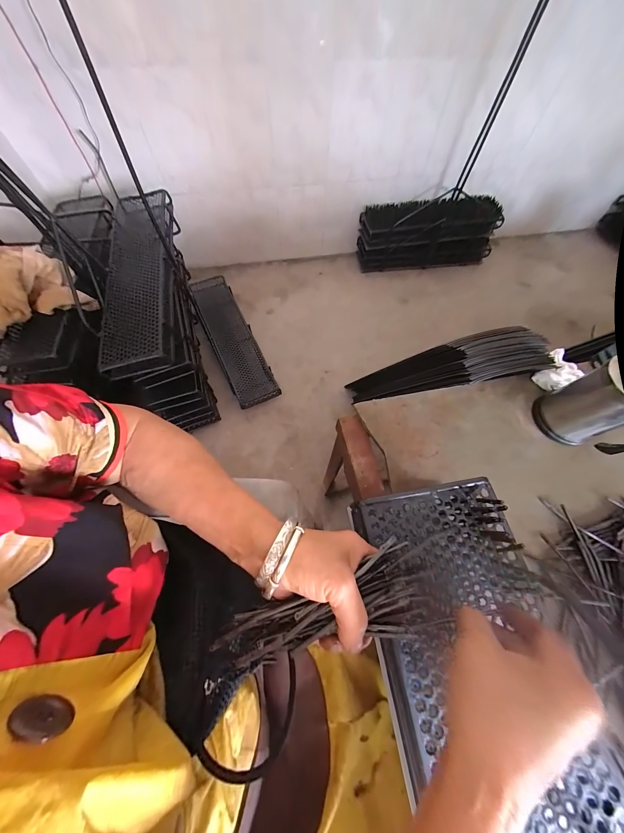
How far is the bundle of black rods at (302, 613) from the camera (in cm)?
21.2
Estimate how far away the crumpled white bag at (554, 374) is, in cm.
42.5
